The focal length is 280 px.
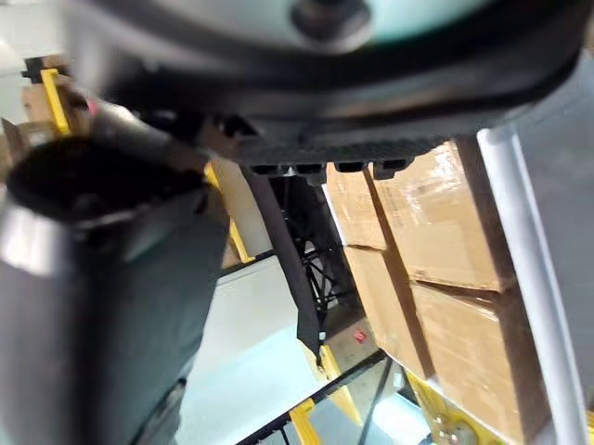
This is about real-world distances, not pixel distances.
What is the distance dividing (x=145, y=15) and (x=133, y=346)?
5.7cm

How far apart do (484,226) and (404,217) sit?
0.399 feet

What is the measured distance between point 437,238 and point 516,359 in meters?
0.168

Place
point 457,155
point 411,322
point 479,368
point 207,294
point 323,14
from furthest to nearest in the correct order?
point 411,322
point 479,368
point 457,155
point 207,294
point 323,14

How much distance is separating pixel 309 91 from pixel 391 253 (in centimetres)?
47.6

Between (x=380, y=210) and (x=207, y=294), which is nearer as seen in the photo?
(x=207, y=294)

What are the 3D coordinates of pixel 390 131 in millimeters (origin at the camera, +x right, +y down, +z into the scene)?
(18, -21, 61)

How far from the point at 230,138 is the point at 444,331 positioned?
47.3 cm

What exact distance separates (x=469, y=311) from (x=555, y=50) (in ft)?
1.290

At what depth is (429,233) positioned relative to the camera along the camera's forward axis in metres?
0.391

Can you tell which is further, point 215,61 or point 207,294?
point 207,294

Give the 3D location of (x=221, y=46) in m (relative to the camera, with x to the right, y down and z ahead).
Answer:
(-0.013, -0.028, 0.043)

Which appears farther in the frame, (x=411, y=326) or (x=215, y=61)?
(x=411, y=326)

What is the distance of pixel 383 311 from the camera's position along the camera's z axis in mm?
583

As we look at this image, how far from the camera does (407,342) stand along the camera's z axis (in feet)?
1.767

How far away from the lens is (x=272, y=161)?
7.9cm

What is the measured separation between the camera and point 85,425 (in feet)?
0.168

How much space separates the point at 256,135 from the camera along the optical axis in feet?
0.206

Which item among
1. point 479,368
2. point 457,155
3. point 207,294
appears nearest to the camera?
point 207,294

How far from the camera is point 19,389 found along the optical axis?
1.87 inches

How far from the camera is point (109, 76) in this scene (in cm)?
4.5

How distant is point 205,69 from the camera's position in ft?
0.146

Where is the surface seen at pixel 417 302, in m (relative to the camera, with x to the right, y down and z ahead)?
(0.187, 0.122, 0.468)
